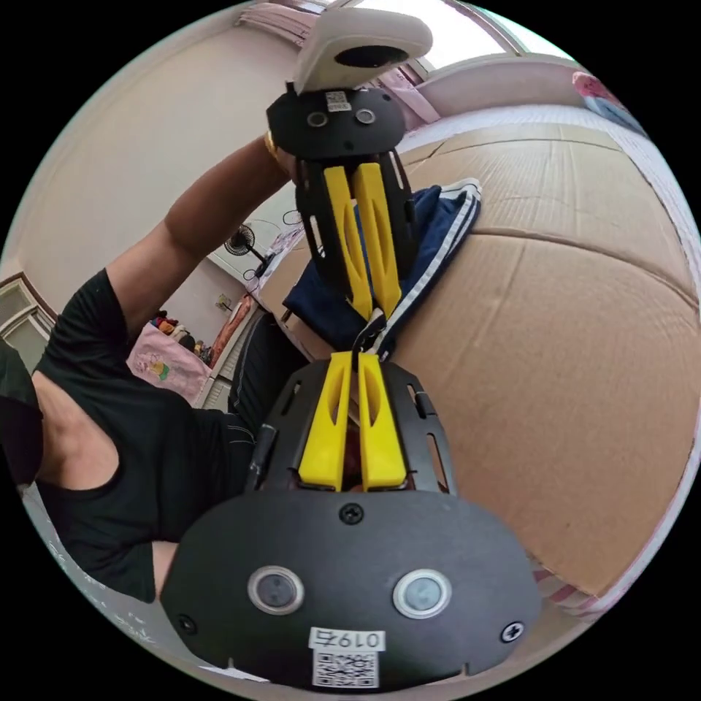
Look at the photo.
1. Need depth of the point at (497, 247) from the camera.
Looks like 511 mm.
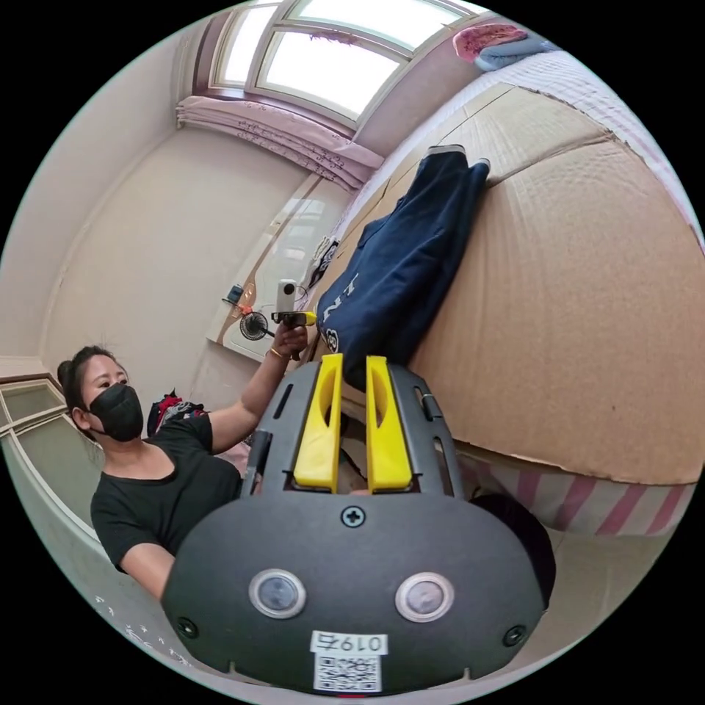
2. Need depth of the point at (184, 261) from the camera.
Looks like 4013 mm.
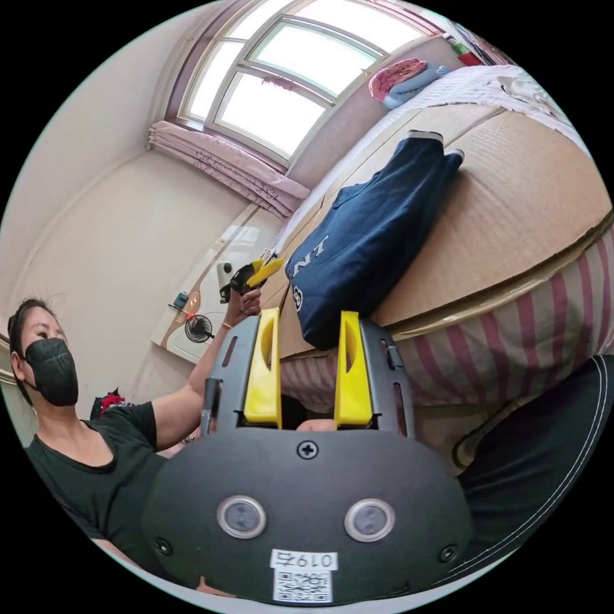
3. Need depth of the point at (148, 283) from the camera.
Looks like 4046 mm.
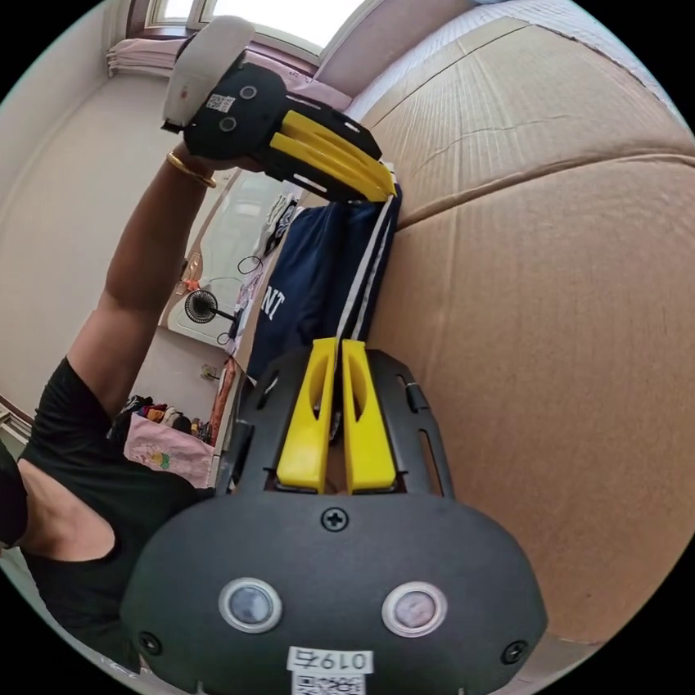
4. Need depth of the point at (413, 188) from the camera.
Looks like 678 mm.
